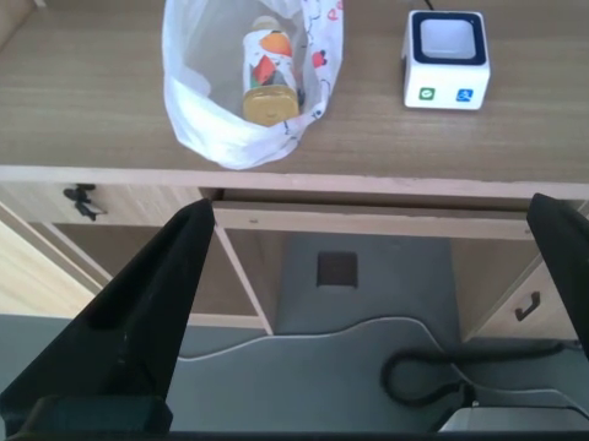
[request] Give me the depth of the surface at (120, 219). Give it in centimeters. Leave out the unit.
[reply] 61.0
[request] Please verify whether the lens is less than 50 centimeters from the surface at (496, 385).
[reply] nope
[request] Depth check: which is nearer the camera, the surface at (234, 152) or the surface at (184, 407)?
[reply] surface at (234, 152)
